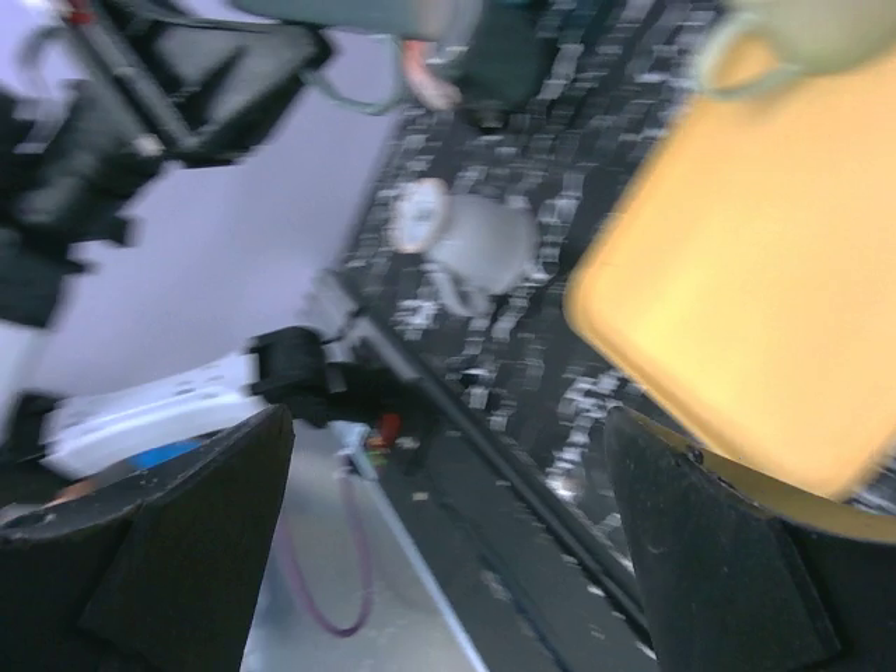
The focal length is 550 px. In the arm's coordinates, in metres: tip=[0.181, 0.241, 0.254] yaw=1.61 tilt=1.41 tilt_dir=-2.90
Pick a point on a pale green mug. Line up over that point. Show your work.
Pale green mug: pixel (816, 35)
Spot straight below the gripper: (809, 496)
Error right in the picture ≈ 0.084 m
Error up in the picture ≈ 0.214 m
Picture right, in the arm's axes = (cos(yaw), sin(yaw)) = (cos(1.61), sin(1.61)) = (-0.039, 0.999)
Picture up, in the arm's axes = (-sin(yaw), cos(yaw)) = (-0.999, -0.039)
Move = error right · picture right + error up · picture up = 0.084 · (-0.039, 0.999) + 0.214 · (-0.999, -0.039) = (-0.217, 0.076) m
Target = tip + move = (0.181, 0.241) + (-0.217, 0.076) = (-0.036, 0.317) m
Distance to move = √((-0.217)² + 0.076²) = 0.230 m
Lined up before moving (within 0.02 m)? 0.230 ≥ 0.02, so no
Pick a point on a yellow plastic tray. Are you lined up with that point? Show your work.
Yellow plastic tray: pixel (735, 286)
Spot straight below the gripper: (809, 496)
Error right in the picture ≈ -0.005 m
Error up in the picture ≈ 0.125 m
Picture right, in the arm's axes = (cos(yaw), sin(yaw)) = (cos(1.61), sin(1.61)) = (-0.039, 0.999)
Picture up, in the arm's axes = (-sin(yaw), cos(yaw)) = (-0.999, -0.039)
Move = error right · picture right + error up · picture up = -0.005 · (-0.039, 0.999) + 0.125 · (-0.999, -0.039) = (-0.125, -0.010) m
Target = tip + move = (0.181, 0.241) + (-0.125, -0.010) = (0.056, 0.231) m
Distance to move = √((-0.125)² + (-0.010)²) = 0.125 m
Lined up (within 0.02 m)? 0.125 ≥ 0.02, so no
